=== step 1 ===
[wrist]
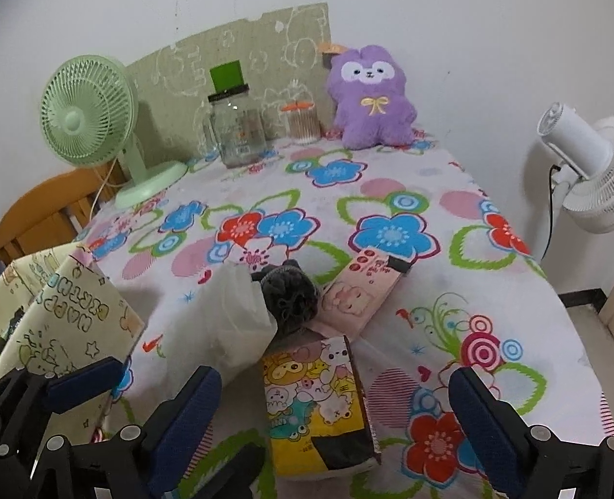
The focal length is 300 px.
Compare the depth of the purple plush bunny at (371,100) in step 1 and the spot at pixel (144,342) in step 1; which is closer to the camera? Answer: the spot at pixel (144,342) in step 1
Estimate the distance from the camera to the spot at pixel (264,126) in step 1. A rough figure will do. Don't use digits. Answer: five hundred ninety-nine millimetres
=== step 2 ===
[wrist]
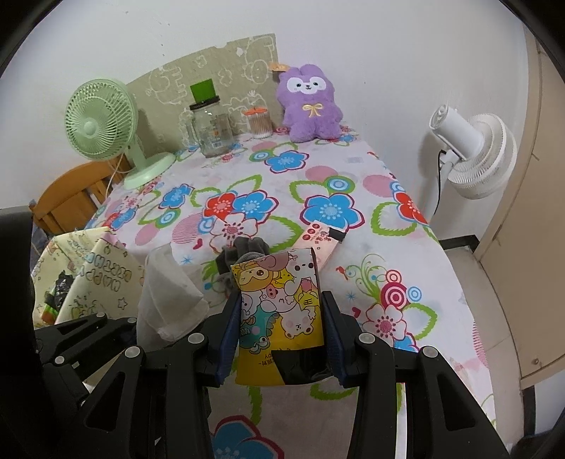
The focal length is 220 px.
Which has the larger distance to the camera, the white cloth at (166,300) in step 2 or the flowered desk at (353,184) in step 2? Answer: the flowered desk
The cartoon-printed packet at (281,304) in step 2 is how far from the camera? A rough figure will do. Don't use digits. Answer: one hundred six millimetres
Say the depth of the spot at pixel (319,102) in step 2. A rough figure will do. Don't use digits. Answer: four hundred one millimetres
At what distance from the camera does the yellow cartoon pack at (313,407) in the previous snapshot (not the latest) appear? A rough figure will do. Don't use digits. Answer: one hundred thirty-one millimetres
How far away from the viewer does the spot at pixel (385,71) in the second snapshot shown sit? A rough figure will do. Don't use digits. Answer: four hundred fourteen millimetres
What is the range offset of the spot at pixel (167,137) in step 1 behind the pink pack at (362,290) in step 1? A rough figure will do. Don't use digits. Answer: four hundred nine millimetres
